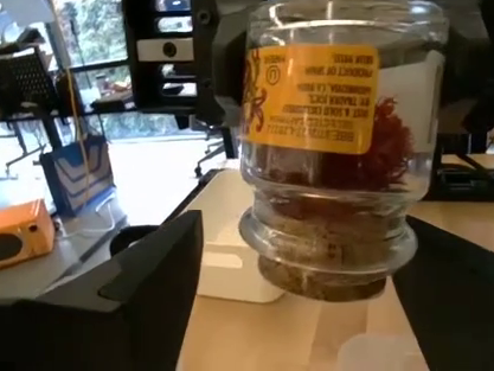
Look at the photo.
- Which is wider when you consider the real objects, the yellow label or the jar?
- The jar
- Given the location of the jar at 345,57, what camera-frame translation (left/right, up/down, forward/back) would bring the yellow label at 310,82 to it?
- 0.2 in right, 0.2 in up and 0.1 in back
